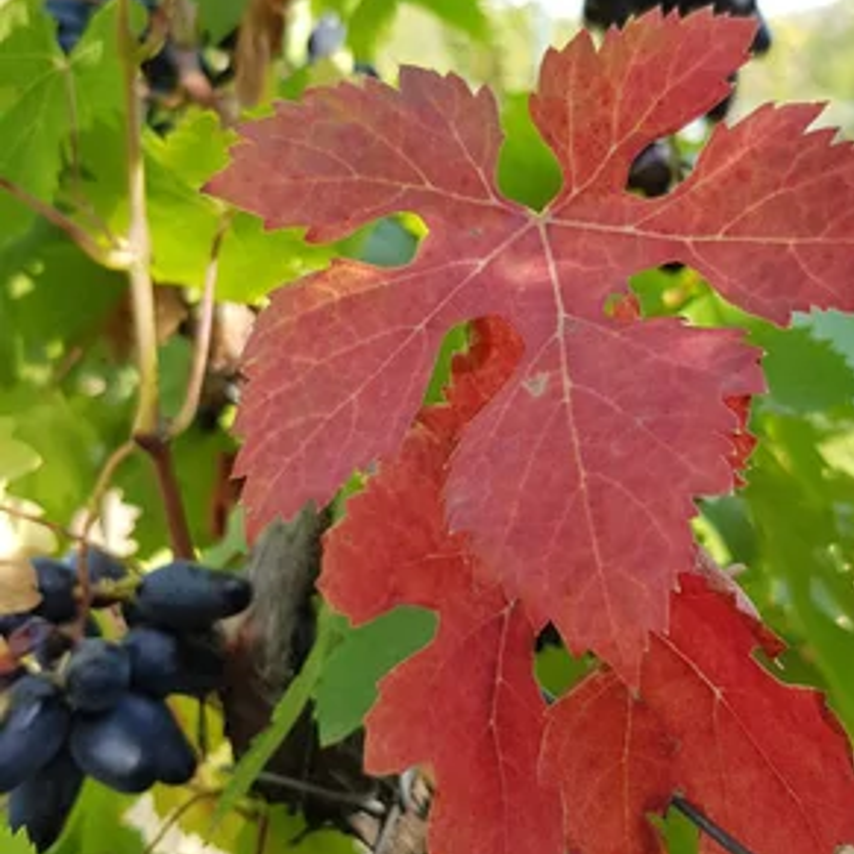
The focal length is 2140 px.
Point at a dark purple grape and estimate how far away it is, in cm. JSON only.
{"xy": [133, 746], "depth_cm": 46.3}
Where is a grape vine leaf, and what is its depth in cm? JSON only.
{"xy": [561, 289], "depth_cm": 34.5}
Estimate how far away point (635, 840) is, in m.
0.365
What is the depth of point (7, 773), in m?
0.455
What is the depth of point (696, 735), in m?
0.361
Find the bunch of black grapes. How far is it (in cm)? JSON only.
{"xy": [151, 4], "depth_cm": 67.5}
